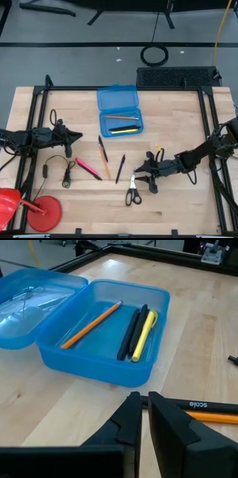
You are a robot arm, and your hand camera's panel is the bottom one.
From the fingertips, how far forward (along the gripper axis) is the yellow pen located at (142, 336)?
0.183 m.
